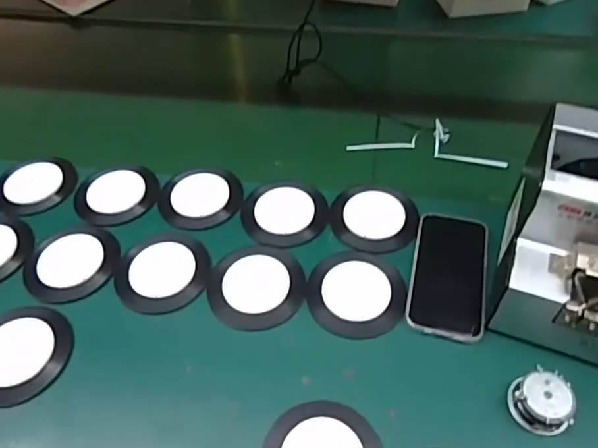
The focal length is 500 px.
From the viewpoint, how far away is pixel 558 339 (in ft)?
1.462

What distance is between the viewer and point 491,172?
0.629 metres

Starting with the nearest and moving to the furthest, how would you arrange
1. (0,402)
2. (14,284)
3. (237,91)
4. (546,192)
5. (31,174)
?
1. (546,192)
2. (0,402)
3. (14,284)
4. (31,174)
5. (237,91)

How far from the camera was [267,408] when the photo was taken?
0.445 meters

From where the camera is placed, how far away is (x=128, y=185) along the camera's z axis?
620 millimetres

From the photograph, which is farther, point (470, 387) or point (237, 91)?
point (237, 91)

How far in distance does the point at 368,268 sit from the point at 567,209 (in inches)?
7.68

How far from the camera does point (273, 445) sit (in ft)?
1.379

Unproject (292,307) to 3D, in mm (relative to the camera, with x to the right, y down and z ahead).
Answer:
(-6, 85, 507)

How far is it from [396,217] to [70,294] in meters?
0.366

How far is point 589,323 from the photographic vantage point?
0.415 meters

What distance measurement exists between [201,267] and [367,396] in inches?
8.71

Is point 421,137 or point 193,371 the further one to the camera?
point 421,137

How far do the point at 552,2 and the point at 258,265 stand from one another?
0.753 meters

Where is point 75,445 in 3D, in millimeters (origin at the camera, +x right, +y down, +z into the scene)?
(-194, 192, 432)

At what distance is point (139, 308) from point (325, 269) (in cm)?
19.7

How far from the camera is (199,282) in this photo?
53.4 cm

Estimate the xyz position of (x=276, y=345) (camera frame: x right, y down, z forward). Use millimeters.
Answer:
(-22, 119, 486)

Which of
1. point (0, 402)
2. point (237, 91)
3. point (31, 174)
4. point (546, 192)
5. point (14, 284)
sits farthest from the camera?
point (237, 91)

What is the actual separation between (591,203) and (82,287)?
0.497 m

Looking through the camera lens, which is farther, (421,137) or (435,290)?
(421,137)

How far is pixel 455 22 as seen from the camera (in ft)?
2.935

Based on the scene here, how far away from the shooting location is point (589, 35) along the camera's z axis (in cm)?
86.1
